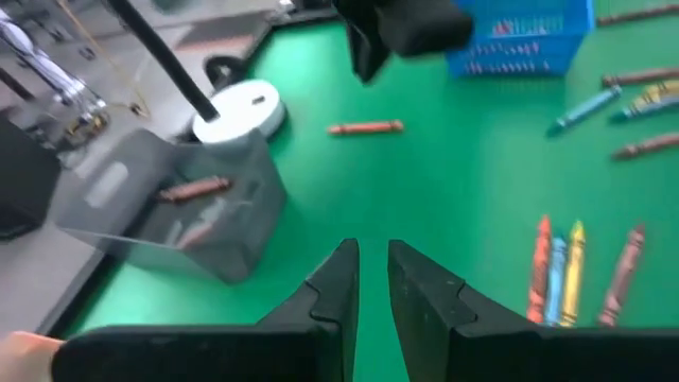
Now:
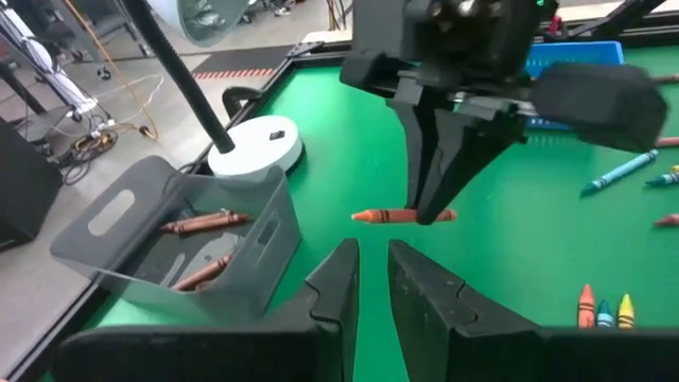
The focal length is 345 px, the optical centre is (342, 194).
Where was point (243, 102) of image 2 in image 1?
[226, 70]
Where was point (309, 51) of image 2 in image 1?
[287, 13]
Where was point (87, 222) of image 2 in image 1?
[85, 195]
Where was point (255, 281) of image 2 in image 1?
[244, 236]
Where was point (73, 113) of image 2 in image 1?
[62, 96]
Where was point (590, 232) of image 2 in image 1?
[553, 169]
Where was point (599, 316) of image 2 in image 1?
[554, 242]
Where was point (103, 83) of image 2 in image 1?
[87, 63]
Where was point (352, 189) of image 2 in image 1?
[334, 147]
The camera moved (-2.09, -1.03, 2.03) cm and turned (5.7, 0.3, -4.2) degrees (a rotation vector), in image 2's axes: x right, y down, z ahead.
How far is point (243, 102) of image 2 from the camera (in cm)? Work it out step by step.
In image 1: (226, 70)
Lens distortion: small
With the camera's turn undone = (226, 70) rotated by (-5.7, -0.3, 4.2) degrees = (236, 99)
Disparity in x = 236 - 243 = -7 px, too small to triangulate
Estimated depth: about 58.5 cm
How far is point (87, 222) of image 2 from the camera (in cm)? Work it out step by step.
In image 1: (85, 195)
Lens distortion: small
With the camera's turn undone = (85, 195) rotated by (-5.7, -0.3, 4.2) degrees = (81, 210)
Disparity in y = 210 - 222 = -12 px
Pixels from centre = 210 - 194 = 16 px
Depth = (focal length * move down - pixels from centre * move ahead) / disparity = (345 * (-1.03) - 16 * 2.03) / (-12) = (-355.35 - 32.48) / (-12) = -387.83 / (-12) = 32.3 cm
